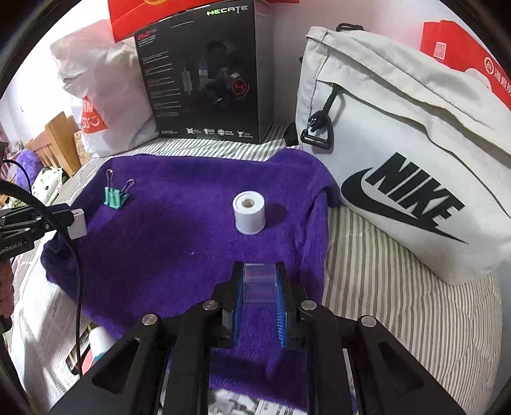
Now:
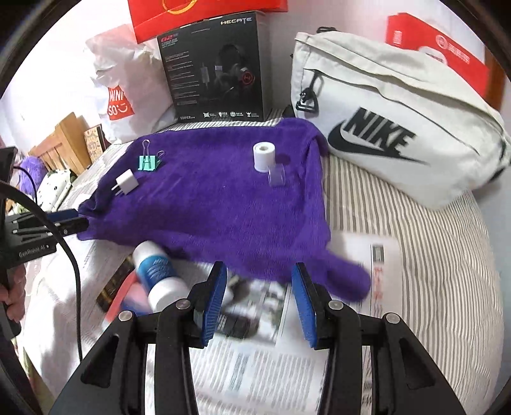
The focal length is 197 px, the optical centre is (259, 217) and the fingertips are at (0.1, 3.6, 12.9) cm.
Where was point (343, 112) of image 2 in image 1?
[369, 155]
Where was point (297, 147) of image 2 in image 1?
[298, 197]
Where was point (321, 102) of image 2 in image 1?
[338, 132]
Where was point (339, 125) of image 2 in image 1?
[360, 173]
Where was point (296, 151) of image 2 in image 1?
[296, 203]
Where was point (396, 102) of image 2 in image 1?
[445, 151]
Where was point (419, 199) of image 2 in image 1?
[442, 275]
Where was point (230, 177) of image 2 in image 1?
[205, 232]
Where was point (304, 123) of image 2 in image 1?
[310, 160]
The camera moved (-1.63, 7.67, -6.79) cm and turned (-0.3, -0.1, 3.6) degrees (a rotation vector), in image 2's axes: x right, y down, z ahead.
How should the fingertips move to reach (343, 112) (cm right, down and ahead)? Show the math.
Match in image 1: (369, 155)
Lens distortion: too large to triangulate
Depth ≈ 21.7 cm
Right of the camera ≈ 11.2 cm
Down from the camera ≈ -13.8 cm
From the fingertips = (right, down, depth) − fingertips = (11.2, -13.8, 21.7) − (0.1, 3.6, 12.9) = (11.1, -17.4, 8.8) cm
Between the fingers? no
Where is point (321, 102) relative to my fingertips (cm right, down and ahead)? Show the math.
Match in image 1: (338, 132)
Lens distortion: too large to triangulate
Depth ≈ 23.1 cm
Right of the camera ≈ 8.6 cm
Down from the camera ≈ -16.0 cm
From the fingertips = (right, down, depth) − fingertips = (8.6, -16.0, 23.1) − (0.1, 3.6, 12.9) = (8.5, -19.6, 10.2) cm
Between the fingers? no
